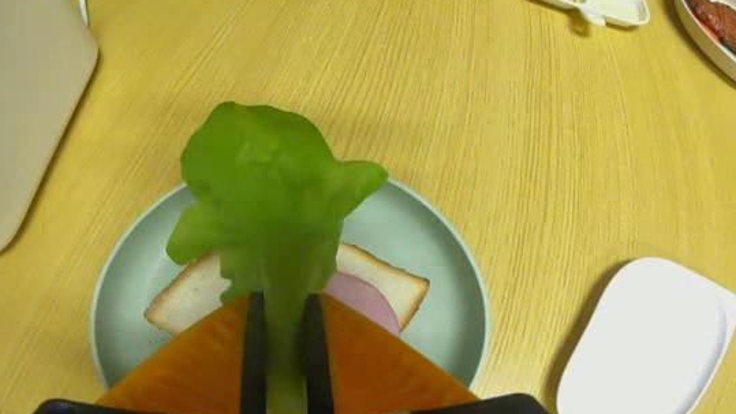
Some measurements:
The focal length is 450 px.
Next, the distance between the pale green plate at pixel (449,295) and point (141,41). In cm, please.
33.0

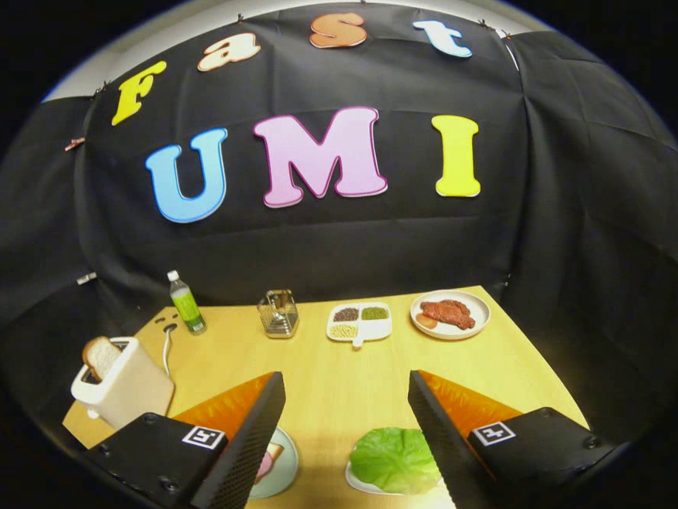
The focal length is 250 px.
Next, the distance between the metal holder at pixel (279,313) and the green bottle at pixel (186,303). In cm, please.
29.3

